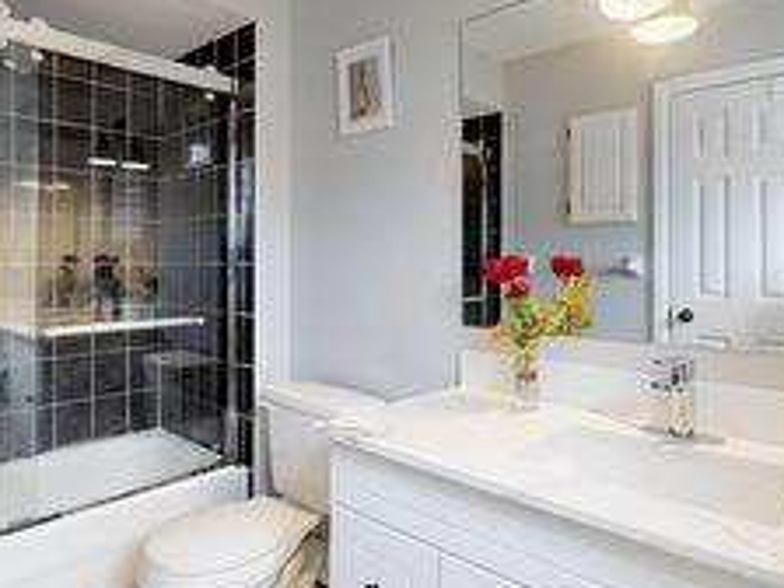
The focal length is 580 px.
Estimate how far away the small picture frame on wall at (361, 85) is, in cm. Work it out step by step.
Edges: (362, 42), (367, 130)
Real size ≈ 29.6 cm
Apparent size = √((367 - 362)² + (130 - 42)²) = 88 px
Depth = focal length × real size / apparent size = 580 × 29.6 / 88 = 195.1 cm
